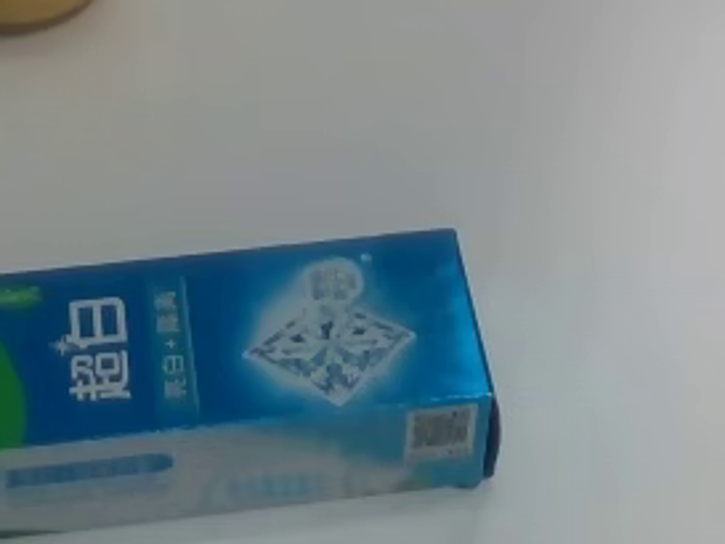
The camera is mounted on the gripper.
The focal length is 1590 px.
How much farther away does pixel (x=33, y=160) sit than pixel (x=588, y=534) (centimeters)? Roughly 8.1cm
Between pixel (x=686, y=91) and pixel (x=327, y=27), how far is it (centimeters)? Roughly 12.0cm
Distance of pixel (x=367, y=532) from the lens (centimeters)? Roughly 42.0cm
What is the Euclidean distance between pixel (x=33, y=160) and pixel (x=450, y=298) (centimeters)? Roughly 15.7cm
